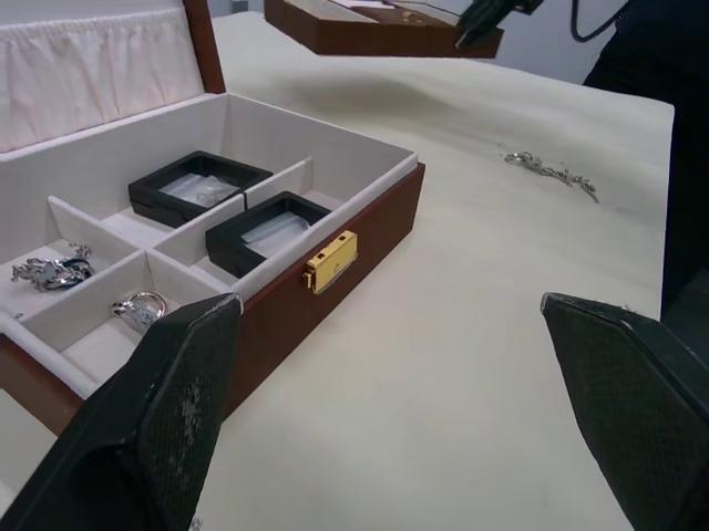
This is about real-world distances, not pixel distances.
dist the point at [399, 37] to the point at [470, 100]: 19 cm
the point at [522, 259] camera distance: 29 cm
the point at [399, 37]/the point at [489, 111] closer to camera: the point at [399, 37]
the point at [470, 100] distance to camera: 56 cm
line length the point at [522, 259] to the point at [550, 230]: 5 cm
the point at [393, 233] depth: 28 cm
